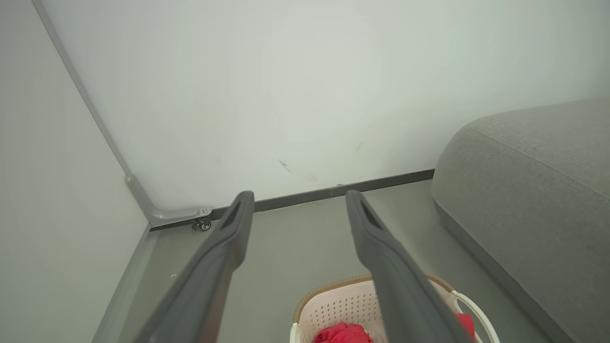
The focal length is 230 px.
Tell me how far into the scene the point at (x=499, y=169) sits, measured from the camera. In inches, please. The camera is 18.3 inches from the point at (x=499, y=169).
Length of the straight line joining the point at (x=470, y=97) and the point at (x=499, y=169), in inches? Somewhere around 18.2 inches.
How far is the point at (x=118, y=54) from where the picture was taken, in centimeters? Roughly 57.8 centimeters from the viewpoint.
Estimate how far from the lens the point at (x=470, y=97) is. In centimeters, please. Somewhere near 80.4 centimeters.
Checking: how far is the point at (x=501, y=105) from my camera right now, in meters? Looks like 0.840 meters.
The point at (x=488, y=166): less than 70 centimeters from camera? Yep
